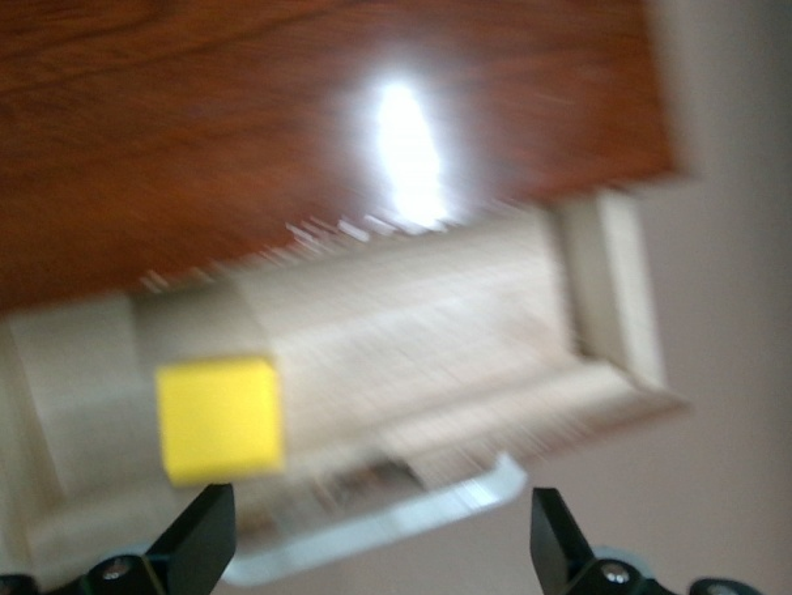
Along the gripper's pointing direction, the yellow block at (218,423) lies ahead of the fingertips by 7.7 centimetres.
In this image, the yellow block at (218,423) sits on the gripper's left.
